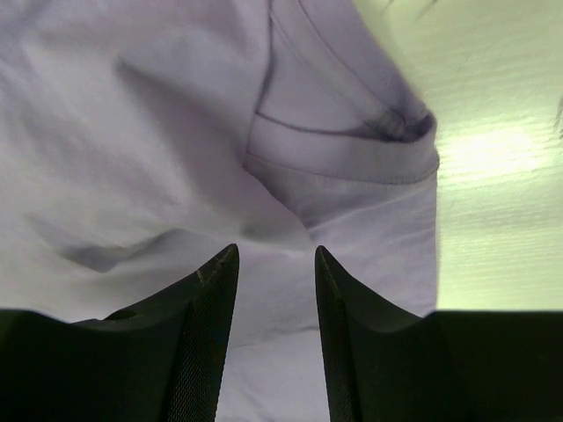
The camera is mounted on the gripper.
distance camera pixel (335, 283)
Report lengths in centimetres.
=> 10.0 centimetres
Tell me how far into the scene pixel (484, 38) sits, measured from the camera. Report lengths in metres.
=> 0.134 metres
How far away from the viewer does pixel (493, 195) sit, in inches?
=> 6.7 inches
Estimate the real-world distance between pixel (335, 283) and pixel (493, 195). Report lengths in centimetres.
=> 11.5 centimetres
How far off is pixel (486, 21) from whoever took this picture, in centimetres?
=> 13.1 centimetres
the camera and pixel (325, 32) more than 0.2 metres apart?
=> Nope
